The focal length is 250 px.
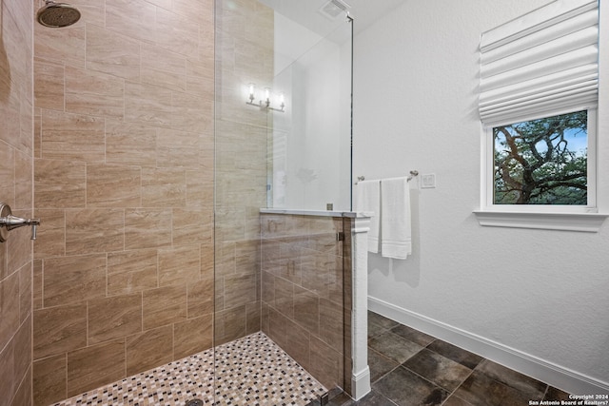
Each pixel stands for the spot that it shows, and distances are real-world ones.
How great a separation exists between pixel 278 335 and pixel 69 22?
5.93ft

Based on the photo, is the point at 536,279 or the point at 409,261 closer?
the point at 536,279

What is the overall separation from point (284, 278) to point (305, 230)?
1.07ft

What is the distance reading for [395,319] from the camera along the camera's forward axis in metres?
2.20

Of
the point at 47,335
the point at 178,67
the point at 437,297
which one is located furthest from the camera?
the point at 437,297

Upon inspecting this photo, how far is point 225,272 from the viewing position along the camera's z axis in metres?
1.52

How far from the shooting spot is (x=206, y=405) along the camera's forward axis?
50.2 inches

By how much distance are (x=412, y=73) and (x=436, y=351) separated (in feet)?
7.01

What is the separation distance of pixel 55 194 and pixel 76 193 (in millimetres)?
81

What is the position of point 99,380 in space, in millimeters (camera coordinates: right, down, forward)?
(-1147, 996, 1410)

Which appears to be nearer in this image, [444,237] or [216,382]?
[216,382]

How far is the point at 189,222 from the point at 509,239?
2.06 metres

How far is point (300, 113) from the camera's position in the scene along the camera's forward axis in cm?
157

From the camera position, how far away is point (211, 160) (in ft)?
5.78

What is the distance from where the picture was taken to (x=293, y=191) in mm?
1548

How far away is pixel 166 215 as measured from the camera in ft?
5.24

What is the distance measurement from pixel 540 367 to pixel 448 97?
1807 mm

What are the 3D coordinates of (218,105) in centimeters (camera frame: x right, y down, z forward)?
(-52, -59, 151)

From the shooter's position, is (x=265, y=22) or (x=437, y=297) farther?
(x=437, y=297)

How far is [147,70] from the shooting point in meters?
1.52

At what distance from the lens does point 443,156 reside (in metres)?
1.91

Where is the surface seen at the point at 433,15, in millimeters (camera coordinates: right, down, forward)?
(1003, -1458, 1961)

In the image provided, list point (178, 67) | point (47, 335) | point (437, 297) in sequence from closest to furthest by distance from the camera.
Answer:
point (47, 335) < point (178, 67) < point (437, 297)
